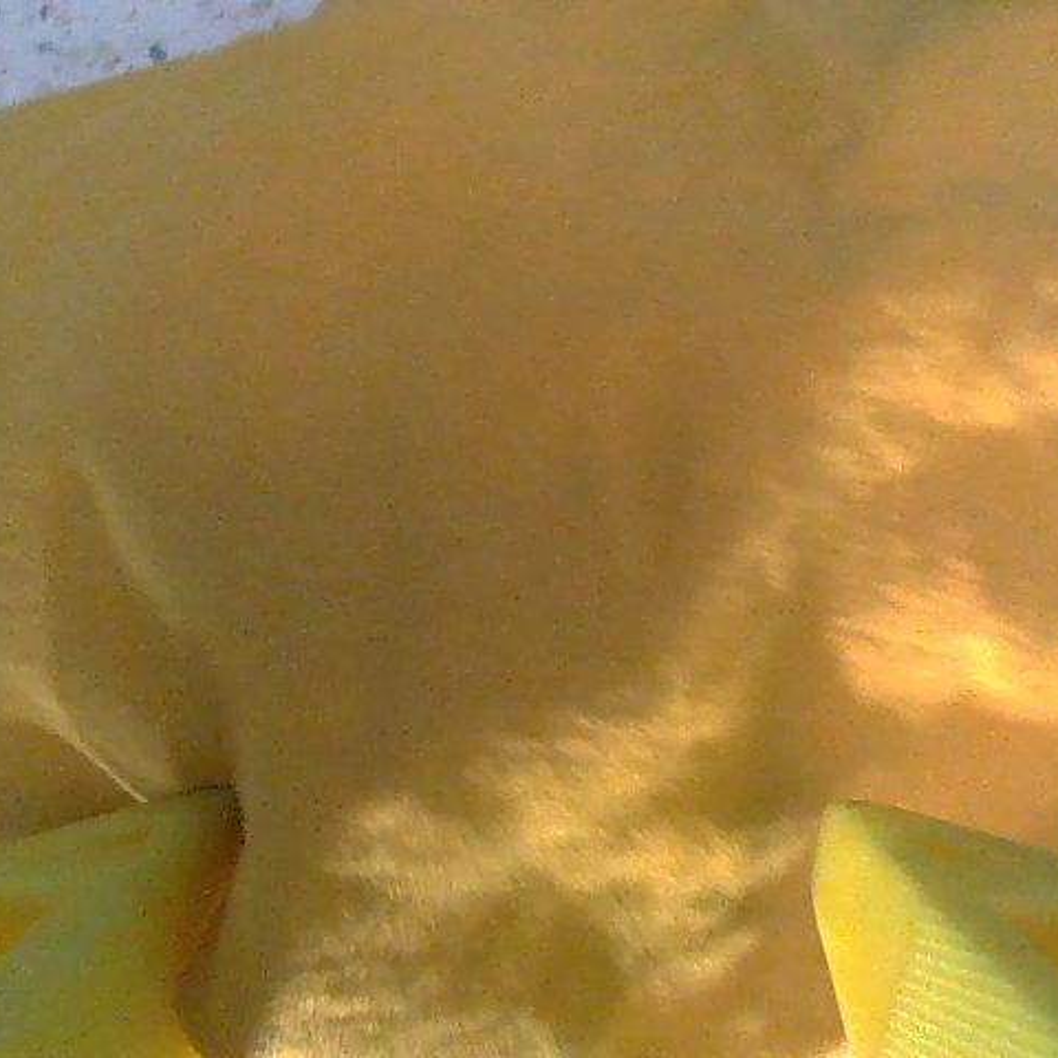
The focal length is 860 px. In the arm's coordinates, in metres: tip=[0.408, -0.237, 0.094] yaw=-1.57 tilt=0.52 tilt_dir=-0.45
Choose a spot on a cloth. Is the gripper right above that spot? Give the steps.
Cloth: at (554, 446)
Going straight down, the gripper lands at: (523, 834)
Gap right in the image ≈ 0.004 m
Gap up in the image ≈ 0.044 m
Image right, in the arm's axes = (cos(yaw), sin(yaw)) = (cos(-1.57), sin(-1.57)) = (0.001, -1.000)
Image up, in the arm's axes = (-sin(yaw), cos(yaw)) = (1.000, 0.001)
Move = gap right × image right + gap up × image up = 0.004 × (0.001, -1.000) + 0.044 × (1.000, 0.001) = (0.044, -0.004) m
Goal = tip + move = (0.408, -0.237) + (0.044, -0.004) = (0.452, -0.241) m
Length of the move = √(0.044² + (-0.004)²) = 0.044 m
Lined up (within 0.02 m)? 0.044 ≥ 0.02, so no
